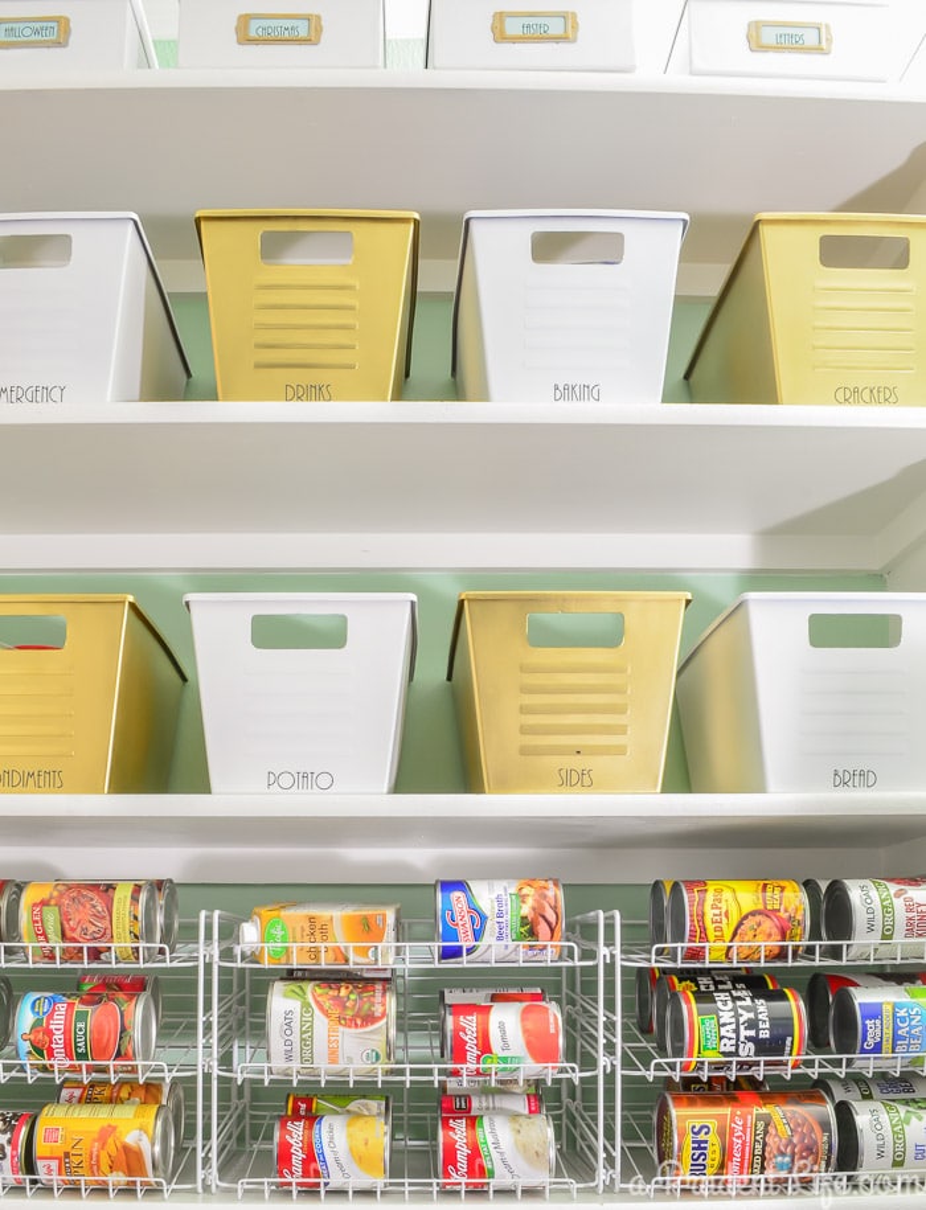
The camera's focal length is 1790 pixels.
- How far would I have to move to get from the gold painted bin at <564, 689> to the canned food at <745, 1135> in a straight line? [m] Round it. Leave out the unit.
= 0.4
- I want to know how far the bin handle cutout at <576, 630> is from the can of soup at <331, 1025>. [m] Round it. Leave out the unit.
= 0.5
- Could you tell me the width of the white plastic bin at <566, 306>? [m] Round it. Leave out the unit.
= 0.2
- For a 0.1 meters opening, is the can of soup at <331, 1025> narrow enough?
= Yes
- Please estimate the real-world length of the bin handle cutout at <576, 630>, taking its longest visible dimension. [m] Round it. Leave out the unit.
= 0.1
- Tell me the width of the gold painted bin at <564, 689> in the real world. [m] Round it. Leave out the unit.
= 0.2
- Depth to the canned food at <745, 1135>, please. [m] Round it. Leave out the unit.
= 1.4
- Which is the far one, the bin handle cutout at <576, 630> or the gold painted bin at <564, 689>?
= bin handle cutout
